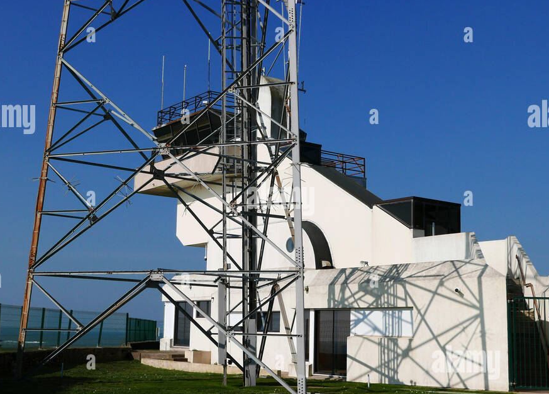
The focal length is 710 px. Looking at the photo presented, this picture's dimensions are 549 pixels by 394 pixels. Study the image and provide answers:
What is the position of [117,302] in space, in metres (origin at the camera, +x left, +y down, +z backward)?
(3.79, 2.55, -17.19)

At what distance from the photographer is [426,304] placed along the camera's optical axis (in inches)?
800

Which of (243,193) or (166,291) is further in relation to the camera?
(166,291)

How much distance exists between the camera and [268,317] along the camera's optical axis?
1849 cm

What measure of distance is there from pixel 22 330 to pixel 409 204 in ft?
47.0

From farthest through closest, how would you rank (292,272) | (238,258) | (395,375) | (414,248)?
(238,258) → (414,248) → (395,375) → (292,272)

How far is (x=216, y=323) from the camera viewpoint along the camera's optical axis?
51.6 ft

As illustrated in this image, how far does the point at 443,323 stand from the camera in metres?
19.8

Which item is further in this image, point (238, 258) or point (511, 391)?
point (238, 258)

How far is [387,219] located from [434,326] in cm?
713

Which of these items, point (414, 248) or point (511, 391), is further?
point (414, 248)

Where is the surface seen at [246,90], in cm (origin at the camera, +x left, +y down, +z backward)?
(76, -284, -1934)

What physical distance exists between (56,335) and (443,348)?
16522mm

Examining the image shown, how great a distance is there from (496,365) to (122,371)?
12560 mm

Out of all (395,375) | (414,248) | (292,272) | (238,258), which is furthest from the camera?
(238,258)

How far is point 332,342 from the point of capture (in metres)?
23.7

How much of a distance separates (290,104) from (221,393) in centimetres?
681

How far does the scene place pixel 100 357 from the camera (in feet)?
99.7

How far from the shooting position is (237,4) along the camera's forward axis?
66.0 ft

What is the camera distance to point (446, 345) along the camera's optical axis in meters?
19.6

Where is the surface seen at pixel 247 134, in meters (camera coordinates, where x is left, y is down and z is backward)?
(0.74, -1.71, -19.60)

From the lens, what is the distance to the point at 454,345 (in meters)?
19.5

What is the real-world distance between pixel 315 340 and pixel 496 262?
22.3 ft
